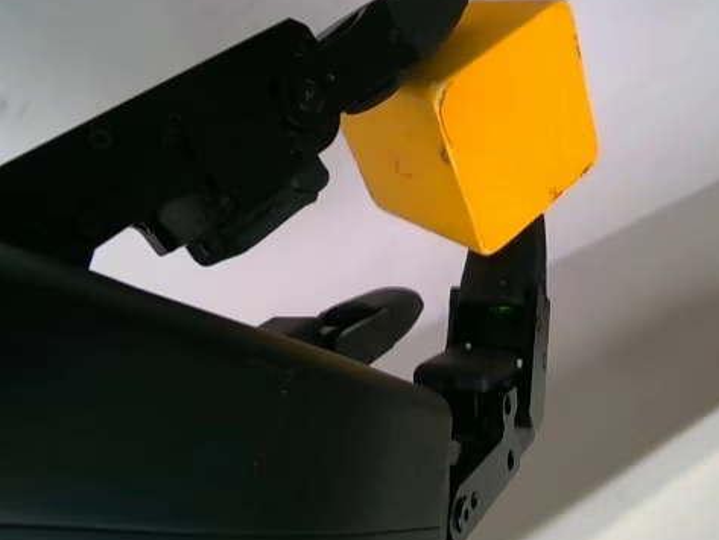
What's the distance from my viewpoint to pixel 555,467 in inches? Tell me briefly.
I'd estimate 25.0 in.

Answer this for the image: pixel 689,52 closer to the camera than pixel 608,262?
Yep

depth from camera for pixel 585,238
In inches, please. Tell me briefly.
28.0 in or so.

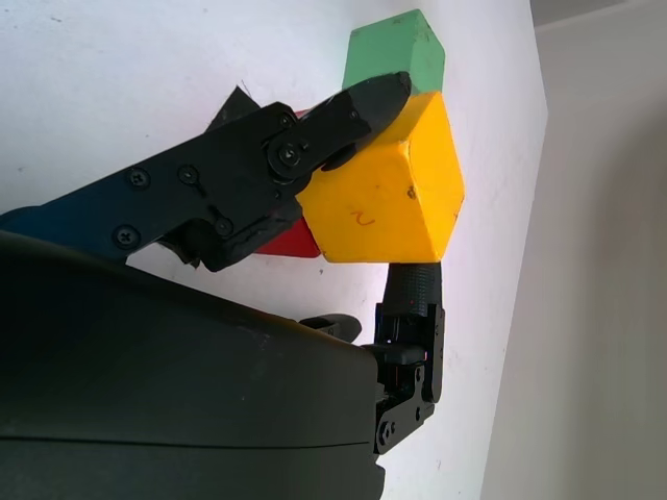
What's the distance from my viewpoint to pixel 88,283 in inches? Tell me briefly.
I'd estimate 2.0 in.

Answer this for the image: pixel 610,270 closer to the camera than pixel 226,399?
Nope

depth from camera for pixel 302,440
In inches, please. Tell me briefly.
3.0 in or so.

